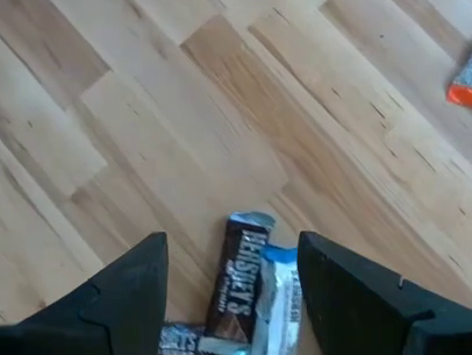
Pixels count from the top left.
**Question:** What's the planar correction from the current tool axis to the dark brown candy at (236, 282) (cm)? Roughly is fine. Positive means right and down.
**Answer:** 1, 8

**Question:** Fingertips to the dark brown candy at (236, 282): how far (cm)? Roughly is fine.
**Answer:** 13

